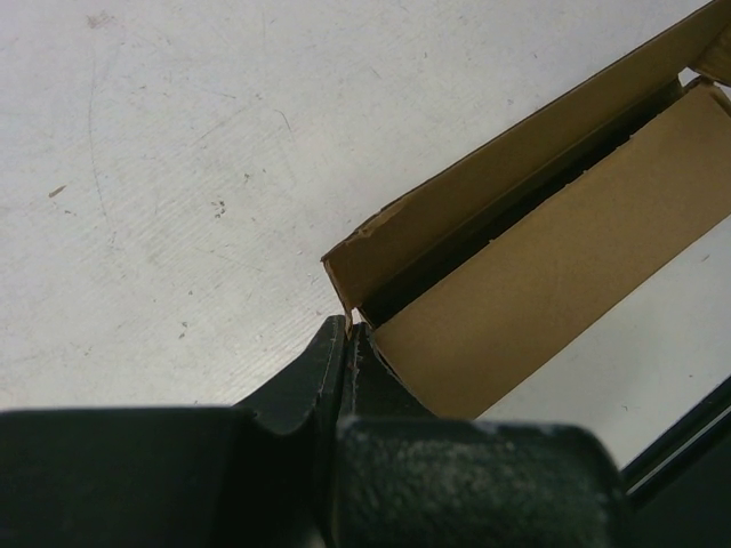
Estimate the true distance between the surface at (708, 156) and the surface at (580, 63).
=> I get 14.4 cm.
How far away does the surface at (222, 176) sit from the point where this was shot?
=> The depth is 28.9 cm.
The surface at (26, 332) or the surface at (708, 156), farther from camera?
=> I'd go with the surface at (26, 332).
Give the depth of the surface at (580, 63) relative to the camera.
=> Roughly 29.2 cm from the viewpoint.
Guess how far the surface at (412, 129) is from the lens.
=> Close to 28.9 cm.
How far off is the surface at (715, 200) from whoever took this picture?
=> Roughly 17.9 cm.
please estimate depth for the surface at (688, 485)
=> 23.9 cm, roughly.
